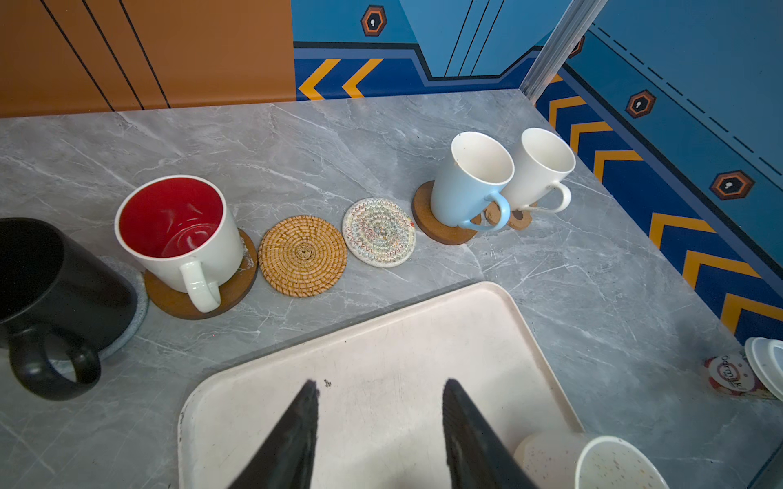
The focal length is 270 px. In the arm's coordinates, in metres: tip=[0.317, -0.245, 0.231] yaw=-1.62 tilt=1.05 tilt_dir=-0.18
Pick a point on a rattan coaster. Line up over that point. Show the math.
Rattan coaster: at (302, 255)
Where the gripper would land: (330, 419)
Offset right in the picture ≈ -0.050 m
Offset up in the picture ≈ 0.164 m
Picture right, in the arm's axes = (cos(yaw), sin(yaw)) = (cos(-1.62), sin(-1.62)) = (-0.049, -0.999)
Picture up, in the arm's axes = (-sin(yaw), cos(yaw)) = (0.999, -0.049)
Move = offset right × picture right + offset up × picture up = -0.050 × (-0.049, -0.999) + 0.164 × (0.999, -0.049) = (0.166, 0.042) m
Target = tip + move = (0.317, -0.245) + (0.166, 0.042) = (0.483, -0.203) m
Distance to move = √(0.166² + 0.042²) = 0.171 m
Lined up to begin with (within 0.02 m)? 0.171 ≥ 0.02, so no
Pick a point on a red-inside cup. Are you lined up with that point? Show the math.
Red-inside cup: at (178, 228)
Where the gripper would land: (330, 419)
Offset right in the picture ≈ -0.175 m
Offset up in the picture ≈ 0.159 m
Picture right, in the arm's axes = (cos(yaw), sin(yaw)) = (cos(-1.62), sin(-1.62)) = (-0.049, -0.999)
Picture up, in the arm's axes = (-sin(yaw), cos(yaw)) = (0.999, -0.049)
Move = offset right × picture right + offset up × picture up = -0.175 × (-0.049, -0.999) + 0.159 × (0.999, -0.049) = (0.167, 0.167) m
Target = tip + move = (0.317, -0.245) + (0.167, 0.167) = (0.484, -0.078) m
Distance to move = √(0.167² + 0.167²) = 0.236 m
Lined up (within 0.02 m)? 0.236 ≥ 0.02, so no
